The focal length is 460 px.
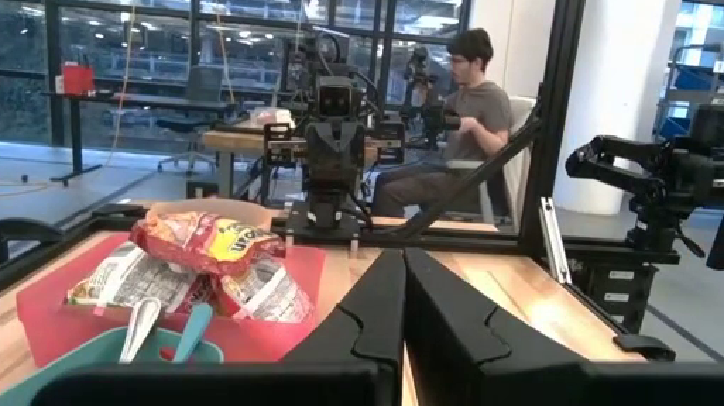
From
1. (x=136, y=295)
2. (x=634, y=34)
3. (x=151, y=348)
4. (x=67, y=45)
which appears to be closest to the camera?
(x=151, y=348)

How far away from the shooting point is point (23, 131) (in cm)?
465.8

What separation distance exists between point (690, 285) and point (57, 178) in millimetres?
5046

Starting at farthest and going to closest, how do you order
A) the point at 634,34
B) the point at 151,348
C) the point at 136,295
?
the point at 634,34 > the point at 136,295 > the point at 151,348

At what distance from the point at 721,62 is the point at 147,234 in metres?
5.60

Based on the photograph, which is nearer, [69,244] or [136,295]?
[136,295]

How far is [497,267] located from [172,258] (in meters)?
0.52

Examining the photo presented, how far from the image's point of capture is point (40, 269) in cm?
58.1

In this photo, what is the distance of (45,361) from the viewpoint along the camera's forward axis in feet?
1.27

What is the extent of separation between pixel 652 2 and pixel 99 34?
205.17 inches

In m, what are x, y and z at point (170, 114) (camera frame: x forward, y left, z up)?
(4.473, 1.885, 0.869)

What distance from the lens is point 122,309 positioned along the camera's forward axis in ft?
1.26

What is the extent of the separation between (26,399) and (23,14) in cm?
559.3

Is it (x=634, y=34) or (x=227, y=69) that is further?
(x=227, y=69)

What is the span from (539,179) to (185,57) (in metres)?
4.57

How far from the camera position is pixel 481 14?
4396mm

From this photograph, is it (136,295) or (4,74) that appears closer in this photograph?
(136,295)

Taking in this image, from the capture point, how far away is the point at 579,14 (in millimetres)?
701

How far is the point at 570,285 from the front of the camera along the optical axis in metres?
0.68

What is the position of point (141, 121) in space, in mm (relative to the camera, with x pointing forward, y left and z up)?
(4547, 2199, 813)

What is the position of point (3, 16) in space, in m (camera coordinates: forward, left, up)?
(4.463, 3.554, 1.855)

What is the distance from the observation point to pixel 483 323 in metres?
0.07

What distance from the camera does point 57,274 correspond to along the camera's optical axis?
44.0 cm
